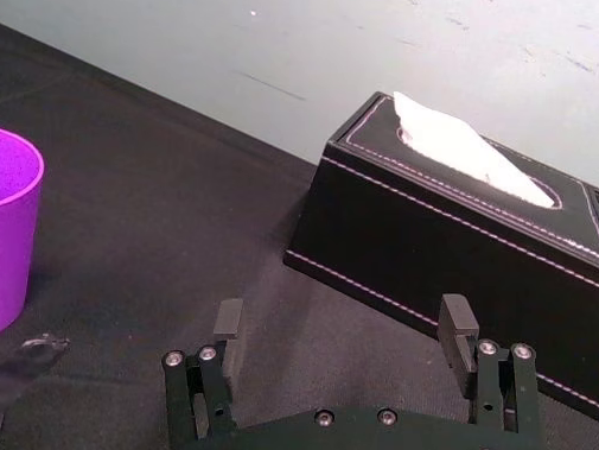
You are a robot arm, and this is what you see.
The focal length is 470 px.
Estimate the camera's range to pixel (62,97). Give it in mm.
400 millimetres
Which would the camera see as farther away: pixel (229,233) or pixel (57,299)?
pixel (229,233)
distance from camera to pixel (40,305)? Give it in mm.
237 millimetres
